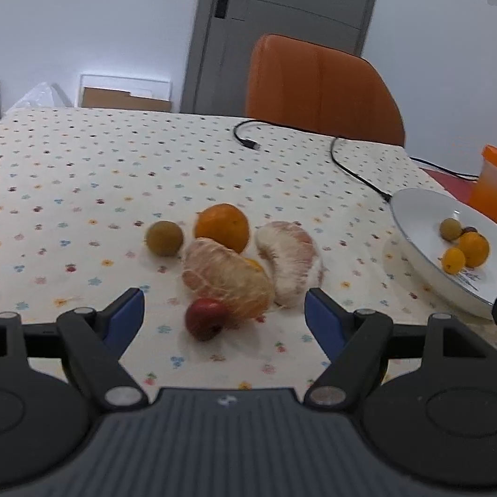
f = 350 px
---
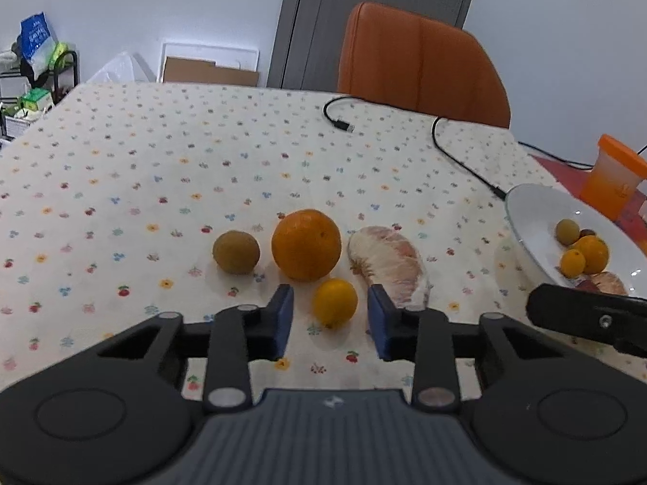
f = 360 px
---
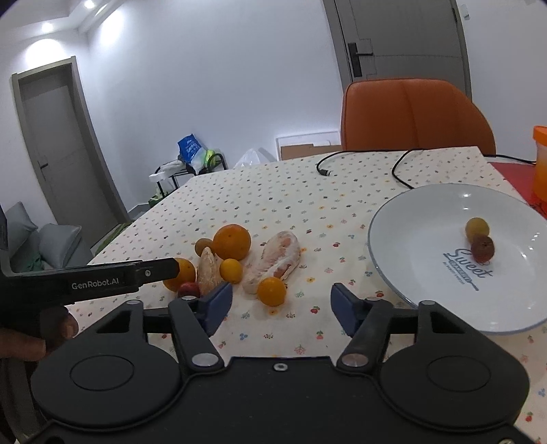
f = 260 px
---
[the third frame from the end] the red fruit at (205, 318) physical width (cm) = 3
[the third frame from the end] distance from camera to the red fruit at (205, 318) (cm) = 18
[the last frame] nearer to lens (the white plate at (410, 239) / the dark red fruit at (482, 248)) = dark red fruit
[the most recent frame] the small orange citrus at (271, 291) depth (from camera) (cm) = 21
